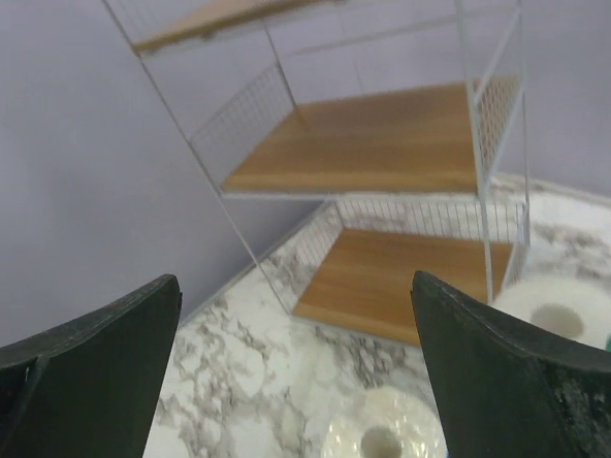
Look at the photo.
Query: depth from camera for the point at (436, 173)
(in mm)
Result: 339 mm.
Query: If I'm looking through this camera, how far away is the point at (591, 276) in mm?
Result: 490 mm.
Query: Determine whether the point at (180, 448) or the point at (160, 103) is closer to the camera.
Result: The point at (180, 448).
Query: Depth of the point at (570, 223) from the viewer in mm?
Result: 560 mm.
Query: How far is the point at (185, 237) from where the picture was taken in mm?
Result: 709 mm.
